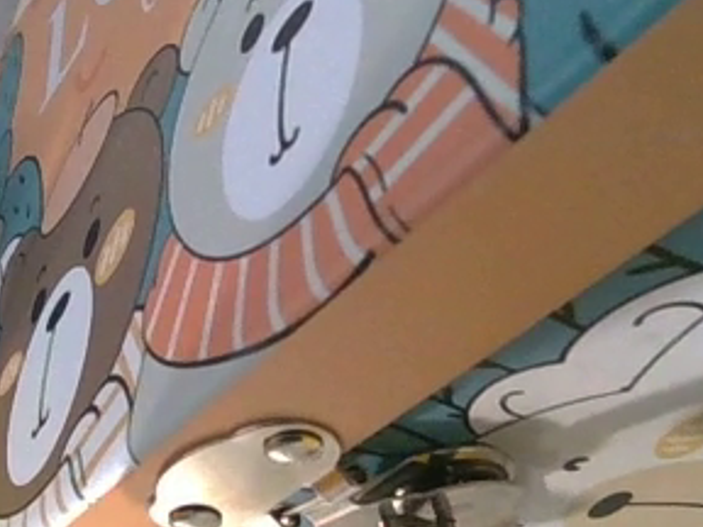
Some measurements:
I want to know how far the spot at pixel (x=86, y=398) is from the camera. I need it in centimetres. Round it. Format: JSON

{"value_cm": 9}

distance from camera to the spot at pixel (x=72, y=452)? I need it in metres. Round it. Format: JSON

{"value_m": 0.09}

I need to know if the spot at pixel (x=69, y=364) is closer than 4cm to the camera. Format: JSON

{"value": false}

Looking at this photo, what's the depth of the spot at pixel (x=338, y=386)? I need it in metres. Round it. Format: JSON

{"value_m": 0.07}

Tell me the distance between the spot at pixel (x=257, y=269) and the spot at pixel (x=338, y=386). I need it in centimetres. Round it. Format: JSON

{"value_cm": 1}

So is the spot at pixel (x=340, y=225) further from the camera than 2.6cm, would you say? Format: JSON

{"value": true}

